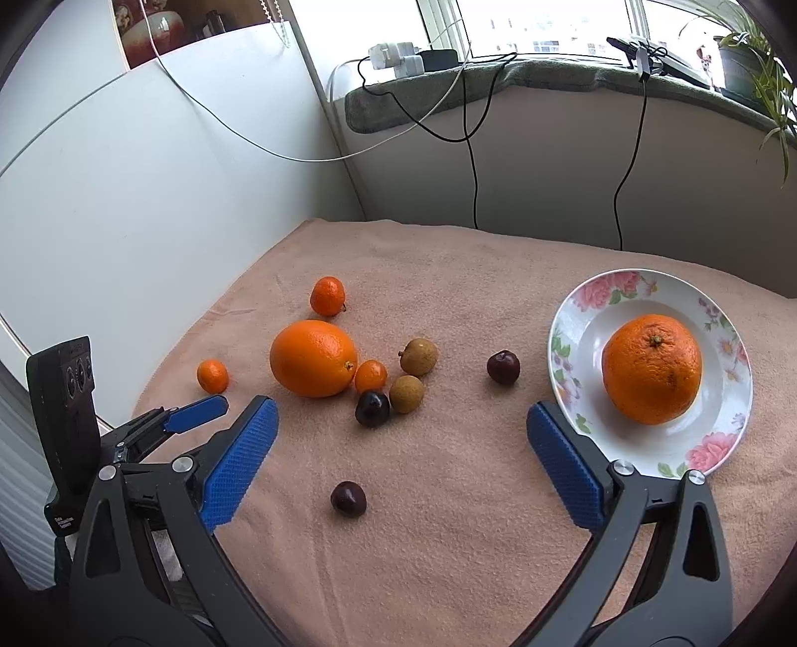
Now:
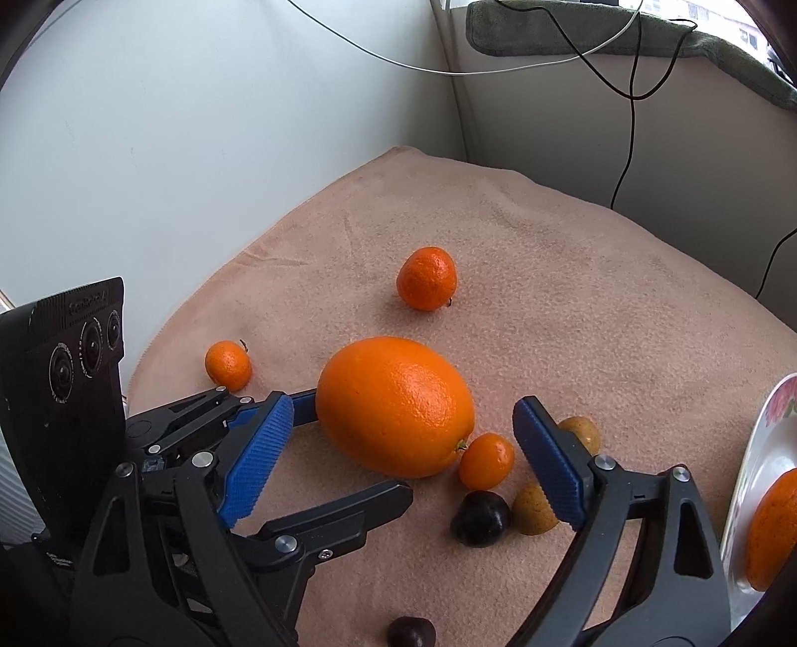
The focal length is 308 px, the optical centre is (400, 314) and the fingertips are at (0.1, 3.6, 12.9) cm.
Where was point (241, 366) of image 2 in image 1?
[222, 371]
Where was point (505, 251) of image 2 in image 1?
[377, 271]
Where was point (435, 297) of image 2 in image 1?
[332, 304]
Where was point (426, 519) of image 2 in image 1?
[344, 421]
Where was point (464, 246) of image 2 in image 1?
[352, 275]
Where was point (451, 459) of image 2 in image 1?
[346, 374]
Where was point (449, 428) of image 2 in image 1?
[342, 358]
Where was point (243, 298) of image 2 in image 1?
[214, 339]
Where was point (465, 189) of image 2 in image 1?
[352, 240]
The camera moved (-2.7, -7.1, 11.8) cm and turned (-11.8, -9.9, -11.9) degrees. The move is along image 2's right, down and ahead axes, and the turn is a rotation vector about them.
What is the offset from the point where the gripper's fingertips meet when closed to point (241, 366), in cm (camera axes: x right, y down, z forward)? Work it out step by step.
Match in image 1: (222, 371)
Lens distortion: large, but it mostly cancels out here
Without the rotation = (222, 371) rotated by (11.8, 9.9, 11.9) degrees = (287, 276)
Disparity in y = 276 - 366 = -90 px
Pixels from centre = 276 - 314 = -38 px
Depth = (focal length · move down - pixels from centre · move ahead) / disparity = (308 · (-7.1) - (-38) · 11.8) / (-90) = (-2186.8 - (-448.4)) / (-90) = -1738.4 / (-90) = 19.3 cm
Right of the camera ≈ -11.1 cm
Down from the camera ≈ 3.7 cm
Offset = (right, down, depth) - fingertips = (-11.1, 3.7, 19.3) - (0.1, 3.6, 12.9) = (-11.2, 0.1, 6.4) cm
Would the fingertips close on that exact spot? no
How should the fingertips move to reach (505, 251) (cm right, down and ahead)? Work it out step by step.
Match in image 1: (377, 271)
Lens distortion: too large to triangulate
Depth ≈ 21.5 cm
Right of the camera ≈ 7.8 cm
Down from the camera ≈ -4.6 cm
Offset = (right, down, depth) - fingertips = (7.8, -4.6, 21.5) - (0.1, 3.6, 12.9) = (7.7, -8.2, 8.6) cm
Would the fingertips close on that exact spot? no
